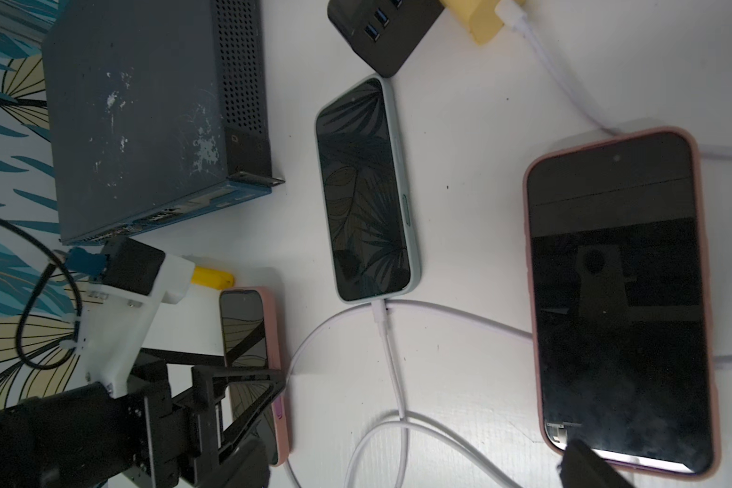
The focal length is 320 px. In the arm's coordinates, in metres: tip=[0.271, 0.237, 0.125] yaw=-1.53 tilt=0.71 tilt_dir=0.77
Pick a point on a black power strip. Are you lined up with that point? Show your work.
Black power strip: pixel (383, 24)
Spot straight below the gripper: (507, 372)
Error right in the picture ≈ -0.064 m
Error up in the picture ≈ 0.201 m
Picture right, in the arm's axes = (cos(yaw), sin(yaw)) = (cos(-1.53), sin(-1.53)) = (0.041, -0.999)
Picture up, in the arm's axes = (-sin(yaw), cos(yaw)) = (0.999, 0.041)
Move = error right * picture right + error up * picture up = -0.064 * (0.041, -0.999) + 0.201 * (0.999, 0.041) = (0.198, 0.072) m
Target = tip + move = (0.271, 0.237) + (0.198, 0.072) = (0.469, 0.309) m
Length of the move = sqrt(0.198^2 + 0.072^2) = 0.211 m
Lined up (within 0.02 m)? 0.211 >= 0.02, so no
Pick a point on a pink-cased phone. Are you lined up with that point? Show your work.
Pink-cased phone: pixel (666, 128)
Spot straight below the gripper: (507, 372)
Error right in the picture ≈ 0.077 m
Error up in the picture ≈ 0.115 m
Picture right, in the arm's axes = (cos(yaw), sin(yaw)) = (cos(-1.53), sin(-1.53)) = (0.041, -0.999)
Picture up, in the arm's axes = (-sin(yaw), cos(yaw)) = (0.999, 0.041)
Move = error right * picture right + error up * picture up = 0.077 * (0.041, -0.999) + 0.115 * (0.999, 0.041) = (0.118, -0.072) m
Target = tip + move = (0.271, 0.237) + (0.118, -0.072) = (0.389, 0.165) m
Length of the move = sqrt(0.118^2 + (-0.072)^2) = 0.138 m
Lined up (within 0.02 m)? 0.138 >= 0.02, so no
